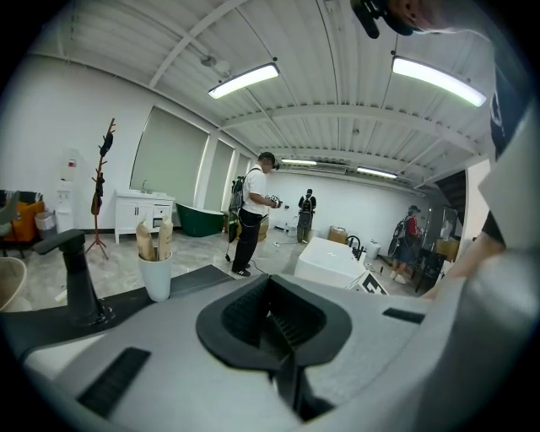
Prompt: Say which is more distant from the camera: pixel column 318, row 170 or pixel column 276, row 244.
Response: pixel column 318, row 170

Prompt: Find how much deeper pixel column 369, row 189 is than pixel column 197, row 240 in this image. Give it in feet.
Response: 4.0 feet

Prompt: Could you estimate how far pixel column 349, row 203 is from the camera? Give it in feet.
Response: 12.9 feet

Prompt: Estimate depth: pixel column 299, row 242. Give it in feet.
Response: 12.6 feet

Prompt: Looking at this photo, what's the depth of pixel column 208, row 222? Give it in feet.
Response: 8.8 feet

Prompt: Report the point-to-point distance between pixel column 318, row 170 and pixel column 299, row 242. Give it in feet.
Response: 8.5 feet

